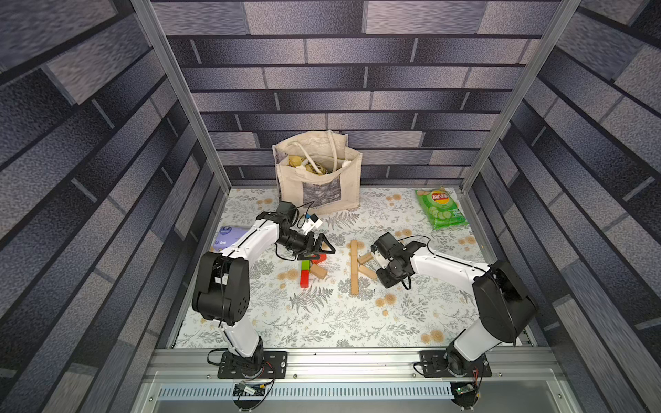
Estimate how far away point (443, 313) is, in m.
0.854
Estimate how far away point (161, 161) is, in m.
0.800
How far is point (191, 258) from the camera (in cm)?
98.4
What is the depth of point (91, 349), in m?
0.574
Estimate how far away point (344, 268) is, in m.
0.963
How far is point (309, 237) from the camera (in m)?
0.777
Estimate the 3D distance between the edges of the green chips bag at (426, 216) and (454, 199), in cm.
15.1
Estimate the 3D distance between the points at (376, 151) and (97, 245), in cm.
97.9
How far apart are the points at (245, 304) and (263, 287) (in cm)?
41.8
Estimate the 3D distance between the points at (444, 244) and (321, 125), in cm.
70.7
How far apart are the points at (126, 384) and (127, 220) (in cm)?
44.5
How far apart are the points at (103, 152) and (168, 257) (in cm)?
38.5
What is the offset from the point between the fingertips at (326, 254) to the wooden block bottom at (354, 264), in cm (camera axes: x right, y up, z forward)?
10.2, -6.0, 12.0
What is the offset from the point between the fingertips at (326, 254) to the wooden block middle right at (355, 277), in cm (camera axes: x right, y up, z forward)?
10.3, -10.1, 8.4
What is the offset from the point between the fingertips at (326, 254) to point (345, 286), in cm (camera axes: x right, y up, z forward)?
6.7, -12.9, 7.0
